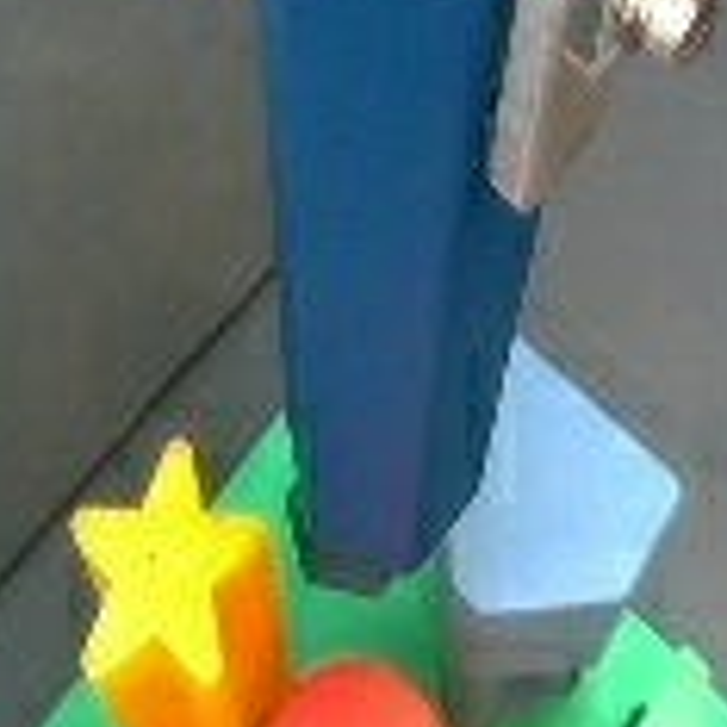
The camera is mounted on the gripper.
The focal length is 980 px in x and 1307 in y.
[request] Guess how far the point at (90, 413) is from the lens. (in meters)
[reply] Depth: 0.434m.
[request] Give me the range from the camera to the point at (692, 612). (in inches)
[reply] About 16.5in.
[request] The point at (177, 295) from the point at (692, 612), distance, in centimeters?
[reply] About 24.9cm apart.
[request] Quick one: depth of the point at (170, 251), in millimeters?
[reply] 450mm from the camera.
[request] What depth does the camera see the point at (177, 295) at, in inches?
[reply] Looks like 17.8in.
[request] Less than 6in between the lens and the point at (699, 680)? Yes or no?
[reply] No
